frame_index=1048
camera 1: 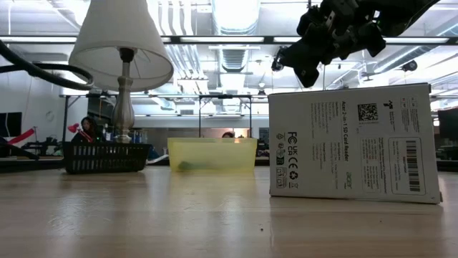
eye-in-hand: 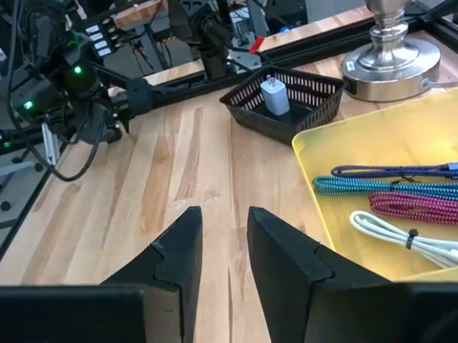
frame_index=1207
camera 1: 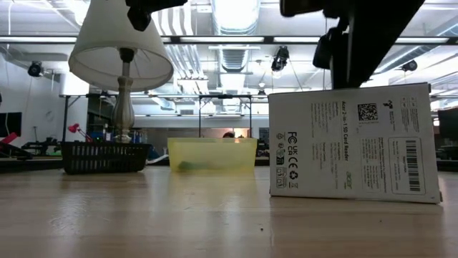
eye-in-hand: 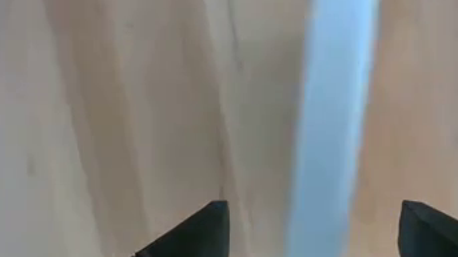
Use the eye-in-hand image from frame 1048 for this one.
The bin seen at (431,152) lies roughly 35.8 cm from the fingertips.
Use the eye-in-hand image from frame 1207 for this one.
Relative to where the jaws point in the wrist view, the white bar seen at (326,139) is 2.3 cm up.
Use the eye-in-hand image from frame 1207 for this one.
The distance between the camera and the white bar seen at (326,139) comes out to 10.1 cm.
